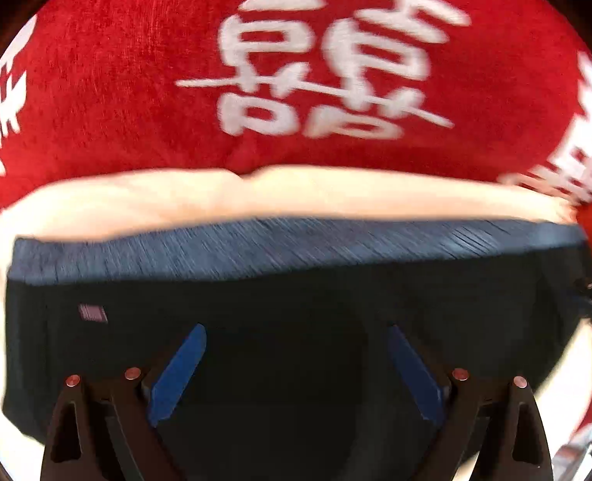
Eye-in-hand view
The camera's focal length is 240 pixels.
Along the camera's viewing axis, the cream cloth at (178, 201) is 157 mm out.
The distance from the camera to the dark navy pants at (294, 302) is 137 mm.
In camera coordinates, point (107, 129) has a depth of 111 mm.
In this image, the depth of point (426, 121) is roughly 124 mm.
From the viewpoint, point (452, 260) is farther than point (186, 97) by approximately 42 mm.
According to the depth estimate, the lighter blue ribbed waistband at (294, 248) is 149 mm from the camera.
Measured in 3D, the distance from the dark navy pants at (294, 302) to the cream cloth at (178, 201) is 108 mm.
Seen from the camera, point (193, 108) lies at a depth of 117 mm.
